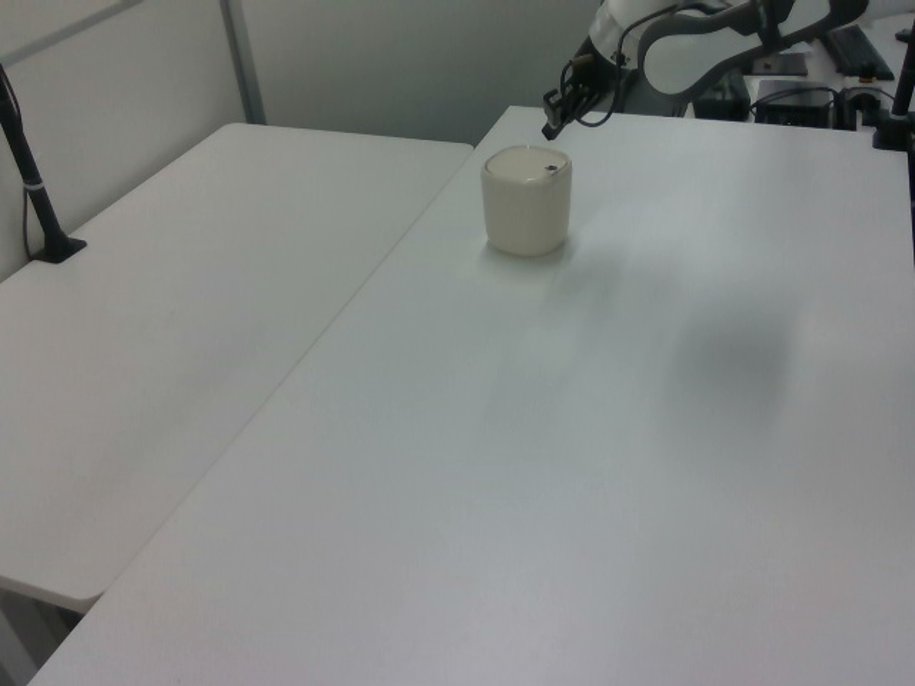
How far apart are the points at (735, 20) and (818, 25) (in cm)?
8.5
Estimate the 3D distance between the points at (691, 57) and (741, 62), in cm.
5.5
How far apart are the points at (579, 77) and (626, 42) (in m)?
0.090
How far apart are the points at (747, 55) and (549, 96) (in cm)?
30.6
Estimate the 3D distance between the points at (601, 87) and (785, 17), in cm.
29.7
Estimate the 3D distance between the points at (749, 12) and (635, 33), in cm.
18.5
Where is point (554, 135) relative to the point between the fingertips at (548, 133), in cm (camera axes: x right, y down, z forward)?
0.7, 0.6, -1.5
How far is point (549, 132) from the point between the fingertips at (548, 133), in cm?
2.2
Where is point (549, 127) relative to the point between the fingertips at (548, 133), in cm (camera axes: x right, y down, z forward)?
0.0, -0.2, -2.5
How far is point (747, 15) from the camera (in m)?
0.943
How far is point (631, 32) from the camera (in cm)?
110.2
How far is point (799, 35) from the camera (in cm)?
93.1
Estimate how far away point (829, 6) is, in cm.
90.4
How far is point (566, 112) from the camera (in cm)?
124.5
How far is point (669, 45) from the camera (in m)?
0.991
